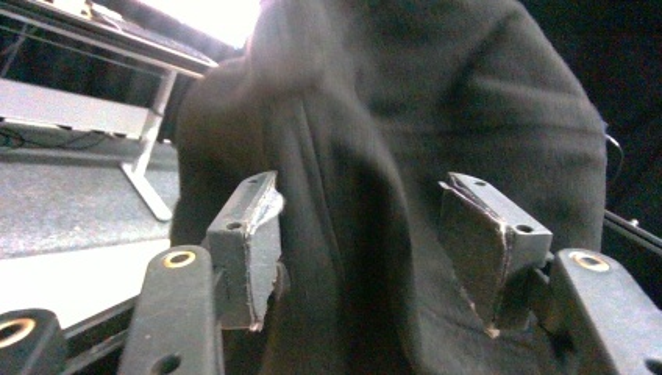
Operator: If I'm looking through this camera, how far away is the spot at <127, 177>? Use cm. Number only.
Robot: 169.6
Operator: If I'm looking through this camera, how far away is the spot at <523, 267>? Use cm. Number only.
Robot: 7.8
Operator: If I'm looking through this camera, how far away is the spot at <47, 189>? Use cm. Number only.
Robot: 137.1
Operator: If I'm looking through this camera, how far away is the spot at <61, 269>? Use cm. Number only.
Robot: 105.2
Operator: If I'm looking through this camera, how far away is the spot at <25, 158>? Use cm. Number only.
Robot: 148.5
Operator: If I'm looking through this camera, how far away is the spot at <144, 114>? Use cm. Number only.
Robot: 169.1
